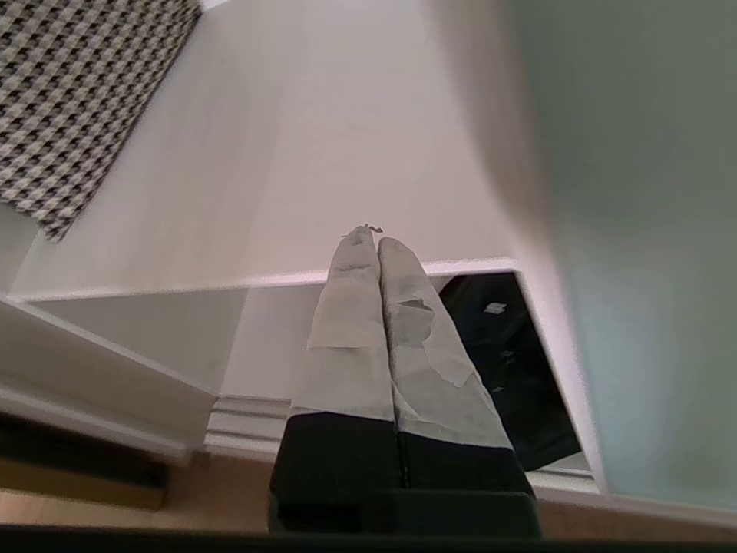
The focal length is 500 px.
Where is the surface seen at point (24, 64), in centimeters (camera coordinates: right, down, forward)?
(-38.5, -23.8, 51.9)

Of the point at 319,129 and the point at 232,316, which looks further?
the point at 232,316

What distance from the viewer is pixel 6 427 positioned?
30.42 inches

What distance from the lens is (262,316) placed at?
1033mm

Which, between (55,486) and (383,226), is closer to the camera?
(383,226)

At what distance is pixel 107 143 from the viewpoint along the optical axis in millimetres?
617

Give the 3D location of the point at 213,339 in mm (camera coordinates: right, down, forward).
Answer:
(-309, 124, 959)

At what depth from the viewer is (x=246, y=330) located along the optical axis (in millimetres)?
1031

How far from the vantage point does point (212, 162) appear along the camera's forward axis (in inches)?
21.71

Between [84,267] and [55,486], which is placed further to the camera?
[55,486]

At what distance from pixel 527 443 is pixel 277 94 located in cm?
51.3

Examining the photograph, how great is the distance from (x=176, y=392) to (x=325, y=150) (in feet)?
2.018

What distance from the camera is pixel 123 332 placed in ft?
2.530

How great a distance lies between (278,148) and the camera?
1.702 ft

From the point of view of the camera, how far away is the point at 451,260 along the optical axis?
1.240ft

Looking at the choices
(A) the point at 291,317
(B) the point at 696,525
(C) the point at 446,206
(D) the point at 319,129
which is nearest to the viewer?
(C) the point at 446,206

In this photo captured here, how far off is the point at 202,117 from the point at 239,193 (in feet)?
0.557

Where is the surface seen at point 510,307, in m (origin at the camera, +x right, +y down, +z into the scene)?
(0.175, 0.039, 0.632)

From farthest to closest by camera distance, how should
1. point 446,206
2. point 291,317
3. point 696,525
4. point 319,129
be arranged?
point 291,317, point 696,525, point 319,129, point 446,206

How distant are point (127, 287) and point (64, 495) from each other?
0.538m

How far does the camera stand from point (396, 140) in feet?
1.502

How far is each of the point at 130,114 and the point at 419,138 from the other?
41.9 centimetres

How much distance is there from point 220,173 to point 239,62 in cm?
19.6
